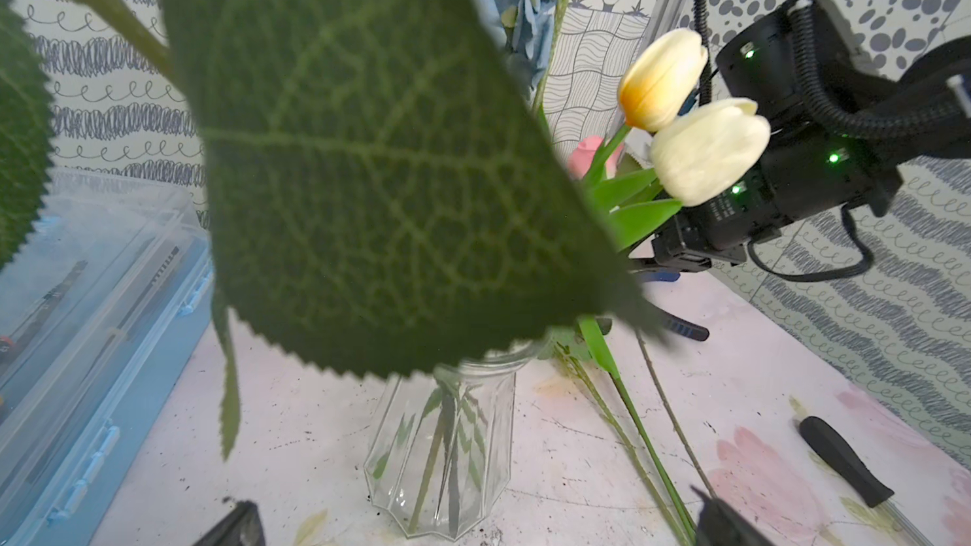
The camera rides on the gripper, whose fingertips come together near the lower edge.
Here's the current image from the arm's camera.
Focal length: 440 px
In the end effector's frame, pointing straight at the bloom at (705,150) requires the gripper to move up.
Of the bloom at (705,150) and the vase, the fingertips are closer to the bloom.
